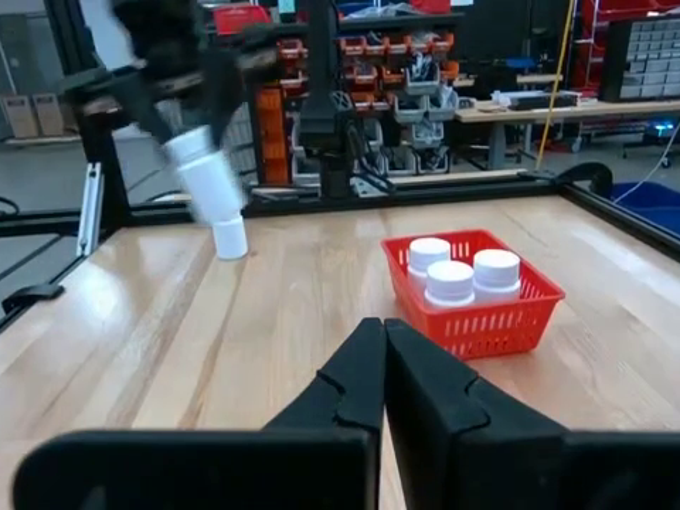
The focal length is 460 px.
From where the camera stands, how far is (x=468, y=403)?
6.5 centimetres

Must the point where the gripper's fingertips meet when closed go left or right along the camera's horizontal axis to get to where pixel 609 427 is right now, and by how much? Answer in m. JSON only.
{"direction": "right", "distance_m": 0.168}

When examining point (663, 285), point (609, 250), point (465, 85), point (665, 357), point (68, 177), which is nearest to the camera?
point (665, 357)

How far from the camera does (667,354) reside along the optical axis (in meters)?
0.365

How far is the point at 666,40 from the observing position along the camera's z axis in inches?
81.74

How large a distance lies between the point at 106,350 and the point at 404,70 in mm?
1976

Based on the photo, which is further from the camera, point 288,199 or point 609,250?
point 288,199

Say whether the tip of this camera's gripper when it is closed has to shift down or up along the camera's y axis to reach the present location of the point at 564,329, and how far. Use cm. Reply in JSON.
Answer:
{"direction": "down", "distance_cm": 4.7}

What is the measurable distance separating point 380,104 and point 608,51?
1156 millimetres

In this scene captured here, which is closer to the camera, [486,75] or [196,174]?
[196,174]

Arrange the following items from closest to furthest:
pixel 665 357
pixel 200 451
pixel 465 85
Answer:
pixel 200 451, pixel 665 357, pixel 465 85

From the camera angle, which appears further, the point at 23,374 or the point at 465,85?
the point at 465,85

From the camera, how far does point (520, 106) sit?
2.208 m

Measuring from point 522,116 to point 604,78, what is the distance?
1.829 feet

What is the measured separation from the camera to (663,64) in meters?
2.113

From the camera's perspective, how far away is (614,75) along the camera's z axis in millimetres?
2199

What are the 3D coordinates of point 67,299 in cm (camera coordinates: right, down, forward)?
(-31.5, 5.1, 52.1)

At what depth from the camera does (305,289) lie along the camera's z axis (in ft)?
1.655

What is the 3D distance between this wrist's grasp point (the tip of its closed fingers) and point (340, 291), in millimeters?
387

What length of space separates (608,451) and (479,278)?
343 mm

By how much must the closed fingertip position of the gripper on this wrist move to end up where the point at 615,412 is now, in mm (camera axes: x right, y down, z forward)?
(179, 89, 203)

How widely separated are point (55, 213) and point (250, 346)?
0.567 meters

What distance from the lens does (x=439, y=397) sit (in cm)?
6.7

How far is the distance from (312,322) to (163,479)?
1.343ft

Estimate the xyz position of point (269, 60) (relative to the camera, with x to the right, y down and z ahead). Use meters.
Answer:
(-0.061, -0.170, 0.398)

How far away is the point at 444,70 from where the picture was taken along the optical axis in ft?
6.959

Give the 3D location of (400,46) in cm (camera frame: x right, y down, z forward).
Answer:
(26.8, -93.4, 204.2)
